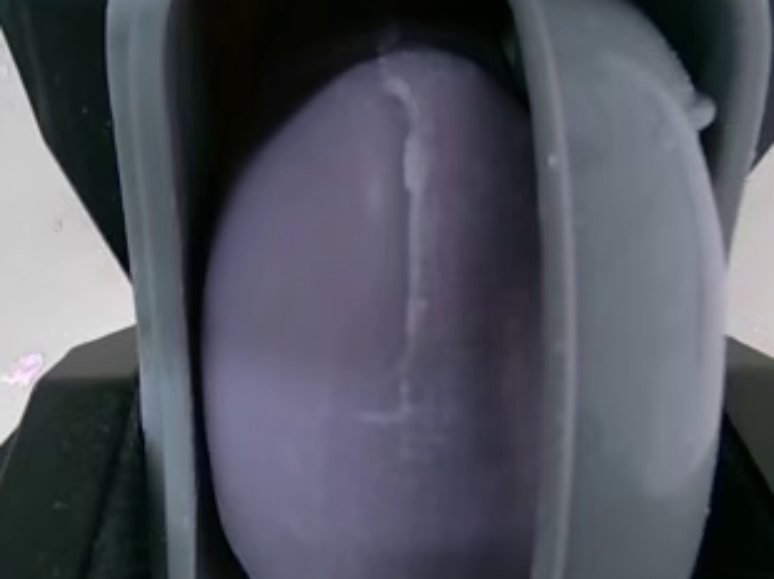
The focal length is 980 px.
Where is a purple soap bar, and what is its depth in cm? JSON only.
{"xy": [370, 315], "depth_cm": 5.5}
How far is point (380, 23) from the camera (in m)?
0.060
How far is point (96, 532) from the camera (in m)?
0.059
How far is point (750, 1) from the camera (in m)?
0.064
